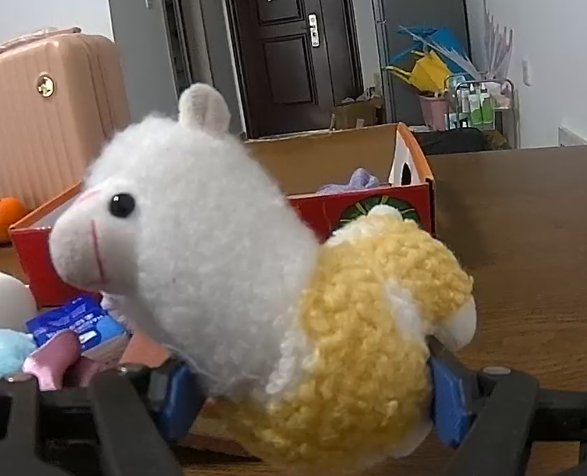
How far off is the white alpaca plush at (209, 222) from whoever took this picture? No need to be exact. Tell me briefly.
Roughly 4 in.
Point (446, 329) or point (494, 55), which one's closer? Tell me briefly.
Point (446, 329) is in front.
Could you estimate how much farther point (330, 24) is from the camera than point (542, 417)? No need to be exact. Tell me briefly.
Point (330, 24) is 175 in farther back.
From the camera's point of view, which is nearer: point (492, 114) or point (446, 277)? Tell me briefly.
Point (446, 277) is the nearer one.
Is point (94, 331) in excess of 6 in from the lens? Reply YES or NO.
YES.
